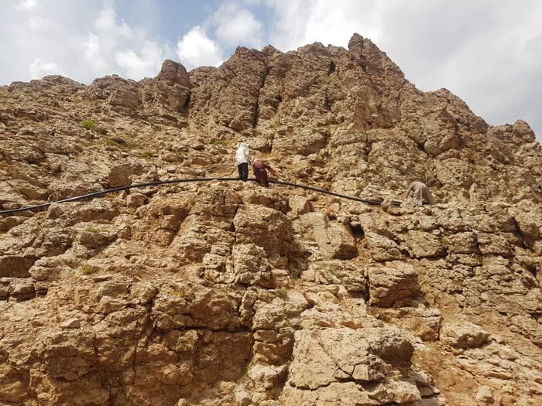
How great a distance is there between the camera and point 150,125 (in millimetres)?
19016

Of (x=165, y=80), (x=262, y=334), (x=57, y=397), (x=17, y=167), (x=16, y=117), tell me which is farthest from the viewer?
(x=165, y=80)

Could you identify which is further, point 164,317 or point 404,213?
point 404,213

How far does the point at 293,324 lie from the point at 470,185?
13128 mm

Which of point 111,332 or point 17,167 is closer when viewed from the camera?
point 111,332

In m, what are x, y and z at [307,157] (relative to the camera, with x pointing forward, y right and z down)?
(16.97, 1.88, -2.38)

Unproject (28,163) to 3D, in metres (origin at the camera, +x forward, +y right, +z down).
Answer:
(11.80, -8.82, -1.43)

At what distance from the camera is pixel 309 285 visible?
350 inches

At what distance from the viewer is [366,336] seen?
647 centimetres

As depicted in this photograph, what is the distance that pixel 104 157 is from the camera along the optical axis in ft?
45.6

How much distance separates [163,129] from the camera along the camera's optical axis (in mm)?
19109

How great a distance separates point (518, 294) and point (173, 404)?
9615 mm

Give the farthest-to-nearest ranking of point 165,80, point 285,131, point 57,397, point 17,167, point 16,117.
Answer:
point 165,80 → point 285,131 → point 16,117 → point 17,167 → point 57,397

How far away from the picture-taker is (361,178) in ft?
50.0

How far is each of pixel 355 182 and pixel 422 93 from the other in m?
11.8

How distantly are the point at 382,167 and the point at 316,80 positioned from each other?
1029cm

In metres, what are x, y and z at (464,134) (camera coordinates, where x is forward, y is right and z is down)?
(18.56, 11.03, -3.94)

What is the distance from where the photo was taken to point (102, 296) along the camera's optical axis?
6719mm

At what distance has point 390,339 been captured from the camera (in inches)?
254

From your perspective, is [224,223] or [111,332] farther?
[224,223]

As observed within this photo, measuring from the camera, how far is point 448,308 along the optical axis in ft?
30.7

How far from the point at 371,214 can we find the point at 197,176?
23.3ft

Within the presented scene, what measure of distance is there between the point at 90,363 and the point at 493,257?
1130 cm
